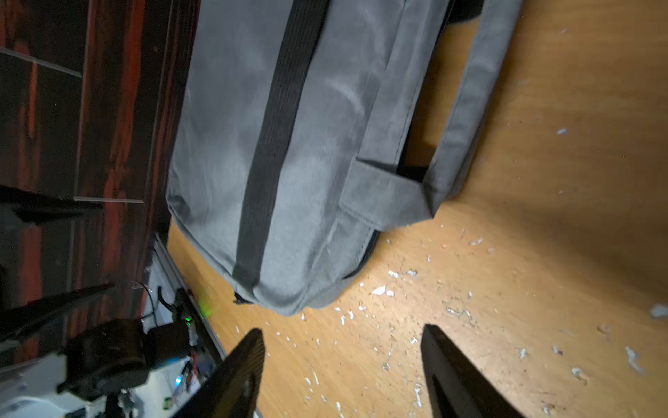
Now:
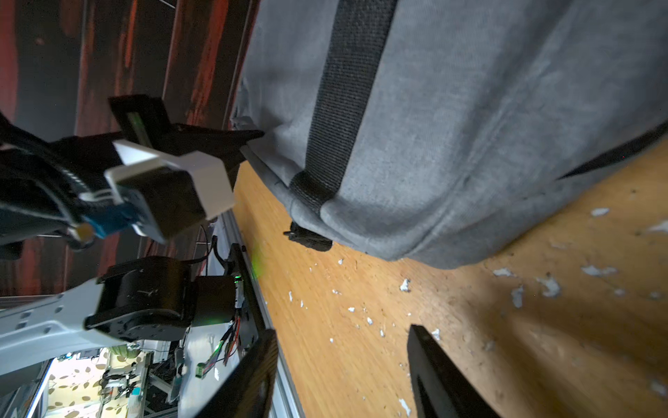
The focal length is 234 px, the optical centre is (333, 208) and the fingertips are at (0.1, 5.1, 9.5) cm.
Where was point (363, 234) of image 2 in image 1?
[274, 305]
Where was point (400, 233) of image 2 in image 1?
[289, 305]
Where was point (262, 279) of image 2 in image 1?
[211, 318]
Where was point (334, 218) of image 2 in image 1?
[260, 296]
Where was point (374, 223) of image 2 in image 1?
[278, 299]
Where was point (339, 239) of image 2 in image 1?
[264, 306]
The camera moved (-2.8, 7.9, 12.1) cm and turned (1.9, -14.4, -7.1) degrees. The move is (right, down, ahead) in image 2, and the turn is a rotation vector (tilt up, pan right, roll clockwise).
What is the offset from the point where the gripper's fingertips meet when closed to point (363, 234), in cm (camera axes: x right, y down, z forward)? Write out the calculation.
In image 1: (274, 305)
Lens distortion: small, but non-square pixels can throw off triangulation
Estimated depth ≈ 11.0 cm
Right of the camera = (x - centre x) * depth / focal length = (363 - 333) * 11.0 / 234 = 1.4 cm
Down from the camera = (y - centre y) * depth / focal length = (234 - 208) * 11.0 / 234 = 1.2 cm
Offset = (right, down, depth) - fingertips = (1.4, 1.2, 11.0) - (0.1, 5.1, 9.5) = (1.3, -3.9, 1.5) cm
Between the fingers? no
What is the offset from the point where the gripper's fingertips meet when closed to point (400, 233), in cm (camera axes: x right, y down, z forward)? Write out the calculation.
In image 1: (289, 305)
Lens distortion: small, but non-square pixels can throw off triangulation
Estimated depth ≈ 10.0 cm
Right of the camera = (x - centre x) * depth / focal length = (400 - 333) * 10.0 / 234 = 2.9 cm
Down from the camera = (y - centre y) * depth / focal length = (233 - 208) * 10.0 / 234 = 1.1 cm
Offset = (right, down, depth) - fingertips = (2.9, 1.1, 10.0) - (0.1, 5.1, 9.5) = (2.8, -4.0, 0.5) cm
Between the fingers? no
